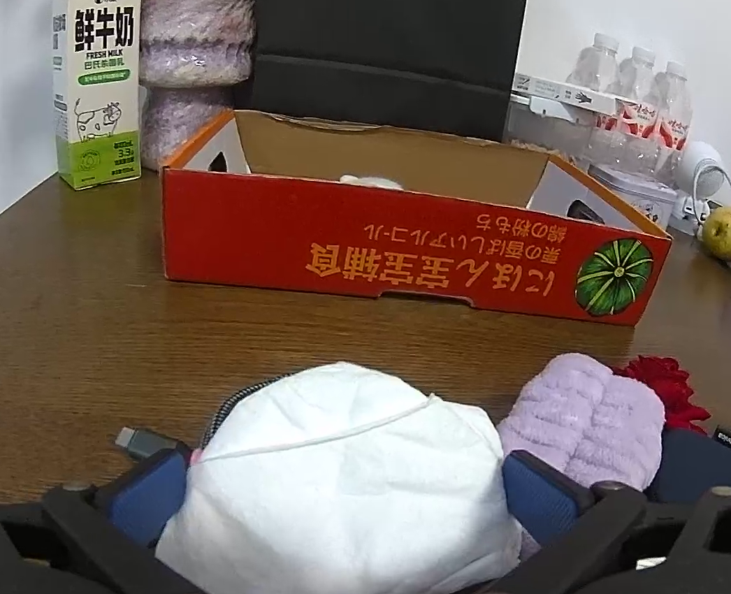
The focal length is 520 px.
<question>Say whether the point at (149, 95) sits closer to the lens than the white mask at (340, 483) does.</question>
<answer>no</answer>
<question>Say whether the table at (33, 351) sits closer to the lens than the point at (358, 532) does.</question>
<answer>no</answer>
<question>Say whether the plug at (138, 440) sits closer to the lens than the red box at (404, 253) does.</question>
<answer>yes</answer>
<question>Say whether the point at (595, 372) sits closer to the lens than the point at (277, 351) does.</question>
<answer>yes</answer>
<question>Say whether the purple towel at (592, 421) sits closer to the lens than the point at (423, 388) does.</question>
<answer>yes</answer>
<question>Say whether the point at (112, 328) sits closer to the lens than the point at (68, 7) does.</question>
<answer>yes</answer>
